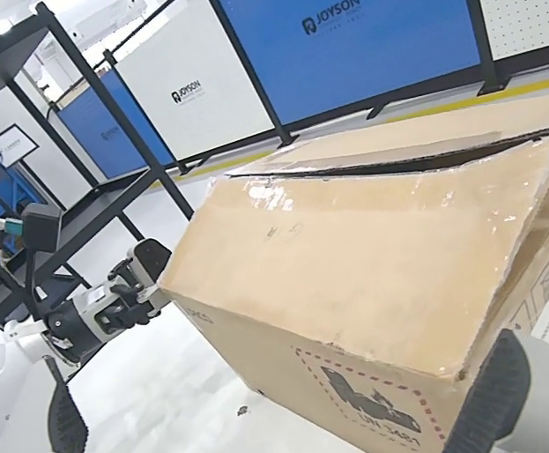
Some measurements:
**Question:** Please tell me whether the point at [384, 348] or the point at [130, 308] is farther from the camera.
**Answer:** the point at [130, 308]

**Question:** What is the distance between the camera and the point at [353, 100]? Roughly is fine.
**Answer:** approximately 281 centimeters

**Question:** The point at [280, 63] — depth? Roughly is fine.
**Answer:** approximately 293 centimeters

**Question:** Assess if the point at [546, 31] is at a larger distance from the camera than the point at [204, 94].
**Answer:** no

**Question:** Is distance camera to the point at [259, 188] smaller than 15 centimeters?
**Answer:** no

**Question:** need distance the point at [546, 31] to the point at [259, 188]
Roughly is fine.
**Answer:** approximately 223 centimeters

